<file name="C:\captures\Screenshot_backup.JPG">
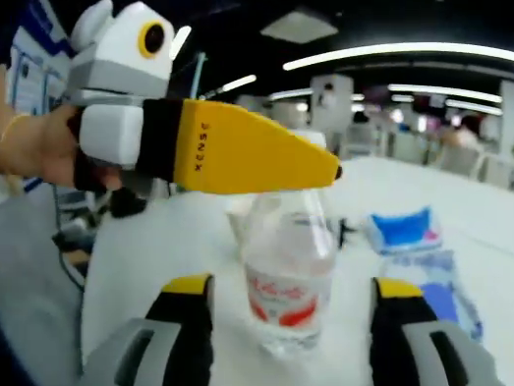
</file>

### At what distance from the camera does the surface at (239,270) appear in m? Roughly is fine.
0.26 metres from the camera.

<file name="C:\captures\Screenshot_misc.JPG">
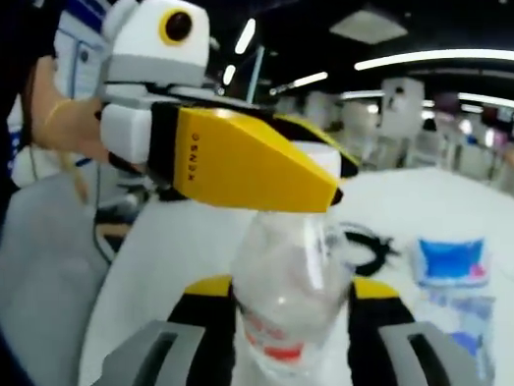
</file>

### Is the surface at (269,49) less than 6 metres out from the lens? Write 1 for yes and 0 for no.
1

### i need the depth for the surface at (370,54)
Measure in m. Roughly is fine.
Roughly 3.20 metres from the viewpoint.

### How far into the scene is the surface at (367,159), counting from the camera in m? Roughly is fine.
Its depth is about 2.61 metres.

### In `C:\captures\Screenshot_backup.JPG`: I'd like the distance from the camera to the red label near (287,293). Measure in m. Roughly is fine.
0.10 metres from the camera.

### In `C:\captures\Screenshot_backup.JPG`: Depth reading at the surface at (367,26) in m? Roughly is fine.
Depth: 2.13 metres.

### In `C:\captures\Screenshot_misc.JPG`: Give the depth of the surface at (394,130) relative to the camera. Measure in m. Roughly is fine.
The depth is 2.65 metres.

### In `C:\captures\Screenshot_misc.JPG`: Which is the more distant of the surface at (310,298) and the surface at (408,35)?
The surface at (408,35), it's more distant.

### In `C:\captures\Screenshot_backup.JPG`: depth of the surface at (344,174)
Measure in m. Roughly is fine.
Somewhere near 0.66 metres.

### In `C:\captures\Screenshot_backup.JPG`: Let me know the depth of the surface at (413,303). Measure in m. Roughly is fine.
About 0.06 metres.

